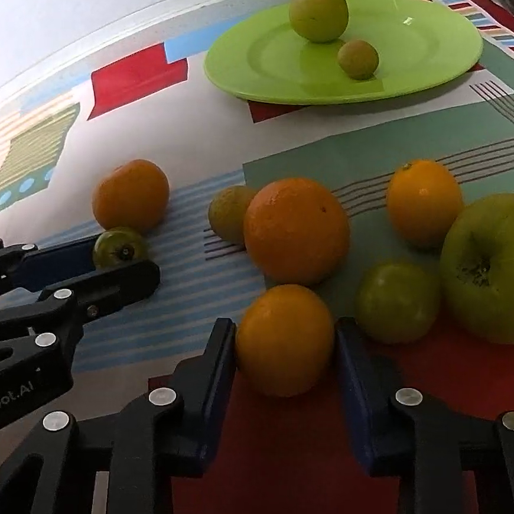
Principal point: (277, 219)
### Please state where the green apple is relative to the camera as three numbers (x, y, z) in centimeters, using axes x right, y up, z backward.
[6.4, -1.1, -8.9]

